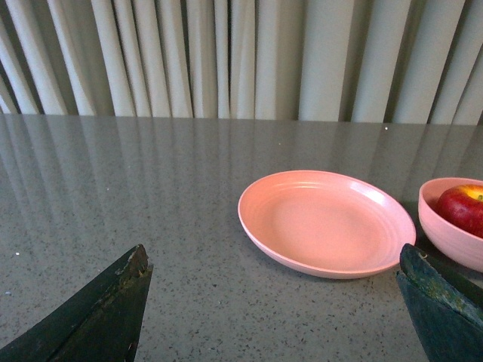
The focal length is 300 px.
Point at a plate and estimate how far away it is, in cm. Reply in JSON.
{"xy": [326, 222], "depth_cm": 36.8}
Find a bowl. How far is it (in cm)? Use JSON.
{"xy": [450, 234], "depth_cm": 28.2}
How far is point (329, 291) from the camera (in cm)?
27.9
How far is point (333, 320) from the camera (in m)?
0.253
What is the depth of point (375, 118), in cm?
72.7
